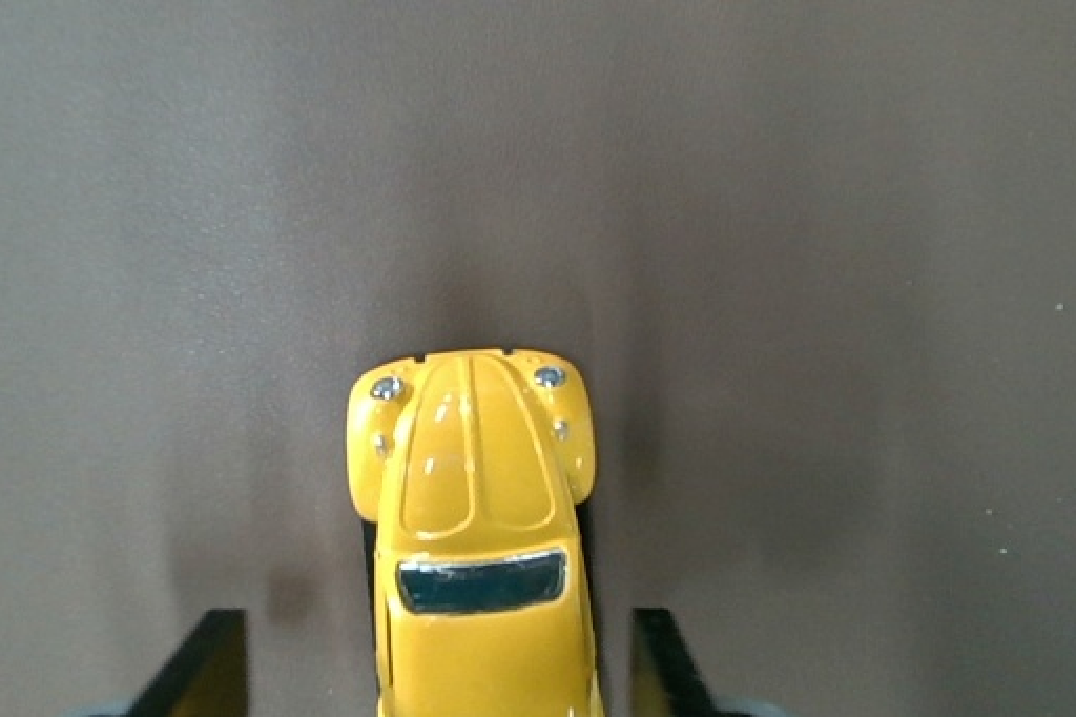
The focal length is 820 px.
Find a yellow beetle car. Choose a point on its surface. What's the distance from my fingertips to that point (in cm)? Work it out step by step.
Where the fingertips would meet: at (438, 636), depth ≈ 16.4 cm
Yellow beetle car: at (471, 444), depth ≈ 14.6 cm
Forward = object depth - fingertip depth = 14.6 - 16.4 = -1.8 cm
Right of the fingertips ≈ 0.7 cm
Down from the fingertips ≈ -4.1 cm
Straight-line distance = sqrt(forward^2 + right^2 + down^2) = sqrt((-1.8)^2 + 0.7^2 + (-4.1)^2) = 4.5 cm
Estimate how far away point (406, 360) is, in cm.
16.3
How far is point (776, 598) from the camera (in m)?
0.177
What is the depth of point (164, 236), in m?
0.162
